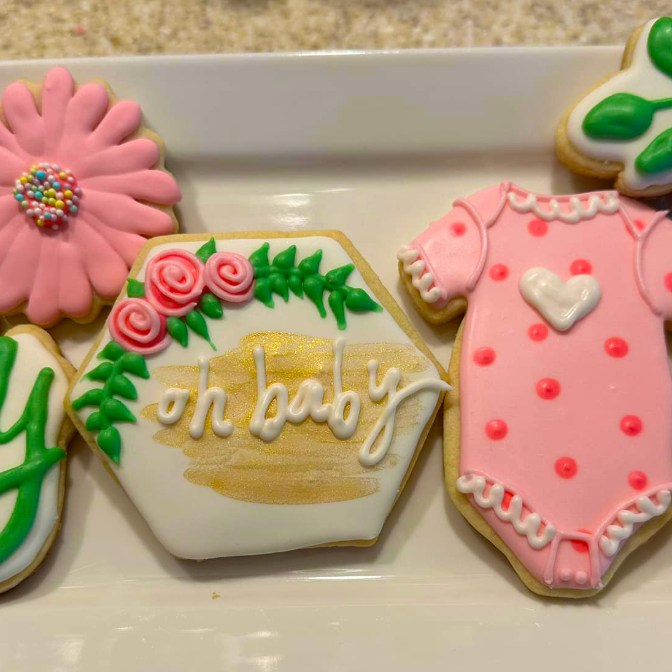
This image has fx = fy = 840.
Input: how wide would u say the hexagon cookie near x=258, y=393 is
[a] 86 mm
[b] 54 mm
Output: [a]
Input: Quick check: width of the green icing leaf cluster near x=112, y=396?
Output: 16 mm
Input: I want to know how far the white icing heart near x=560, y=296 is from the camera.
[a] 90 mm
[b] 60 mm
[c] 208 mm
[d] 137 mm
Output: [c]
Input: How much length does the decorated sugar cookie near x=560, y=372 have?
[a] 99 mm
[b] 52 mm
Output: [a]
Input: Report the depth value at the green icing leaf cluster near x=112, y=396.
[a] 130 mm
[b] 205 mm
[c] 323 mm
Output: [b]
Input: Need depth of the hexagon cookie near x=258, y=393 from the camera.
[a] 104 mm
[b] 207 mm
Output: [b]
